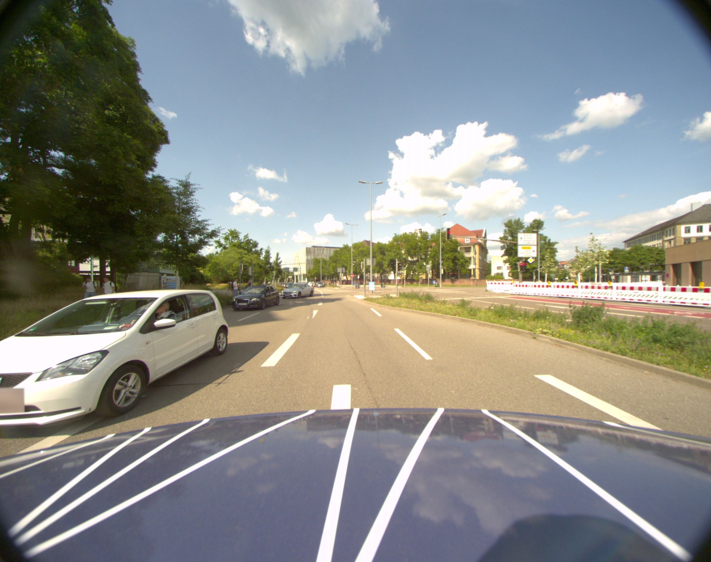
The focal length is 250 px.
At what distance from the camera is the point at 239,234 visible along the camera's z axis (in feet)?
218

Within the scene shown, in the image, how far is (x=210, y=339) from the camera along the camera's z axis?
16.6 ft

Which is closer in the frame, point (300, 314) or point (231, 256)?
point (300, 314)

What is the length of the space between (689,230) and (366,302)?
118862mm

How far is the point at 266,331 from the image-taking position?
881cm

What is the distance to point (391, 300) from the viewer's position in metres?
16.6

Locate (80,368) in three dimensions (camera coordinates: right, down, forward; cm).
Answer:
(-305, 93, 275)

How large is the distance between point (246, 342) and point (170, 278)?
24.6 metres

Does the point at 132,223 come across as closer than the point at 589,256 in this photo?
Yes

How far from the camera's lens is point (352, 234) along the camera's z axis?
47975 millimetres

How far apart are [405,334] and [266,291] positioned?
11437mm

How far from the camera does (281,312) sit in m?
13.9

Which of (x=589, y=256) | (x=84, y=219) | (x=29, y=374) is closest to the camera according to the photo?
(x=29, y=374)

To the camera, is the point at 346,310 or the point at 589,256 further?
the point at 589,256

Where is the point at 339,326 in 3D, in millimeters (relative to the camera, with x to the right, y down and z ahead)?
(-647, 1575, 9115)

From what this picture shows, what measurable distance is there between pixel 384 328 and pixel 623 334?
588cm

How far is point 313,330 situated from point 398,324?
3.08 metres

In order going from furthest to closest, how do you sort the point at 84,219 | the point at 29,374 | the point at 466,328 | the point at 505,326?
the point at 84,219, the point at 466,328, the point at 505,326, the point at 29,374

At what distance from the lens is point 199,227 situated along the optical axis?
1313 centimetres

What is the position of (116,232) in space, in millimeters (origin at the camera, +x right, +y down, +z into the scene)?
(-14342, -3056, 14895)

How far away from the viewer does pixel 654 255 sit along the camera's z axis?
76337 millimetres

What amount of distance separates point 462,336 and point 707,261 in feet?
95.9

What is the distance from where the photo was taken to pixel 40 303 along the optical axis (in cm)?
1331
